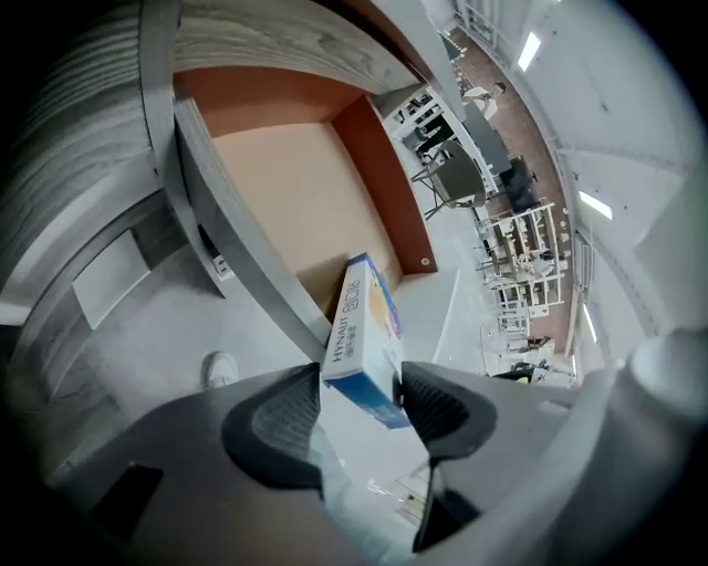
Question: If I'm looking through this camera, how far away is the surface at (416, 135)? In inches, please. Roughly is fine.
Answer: 69 in

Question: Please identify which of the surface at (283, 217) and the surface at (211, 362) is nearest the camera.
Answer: the surface at (283, 217)

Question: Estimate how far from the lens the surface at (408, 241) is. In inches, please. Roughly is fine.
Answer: 9 in

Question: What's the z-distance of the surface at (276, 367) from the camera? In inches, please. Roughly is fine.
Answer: 24 in

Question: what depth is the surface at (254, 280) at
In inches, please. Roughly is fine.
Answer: 3 in

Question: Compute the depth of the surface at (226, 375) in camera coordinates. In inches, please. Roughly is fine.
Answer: 18 in

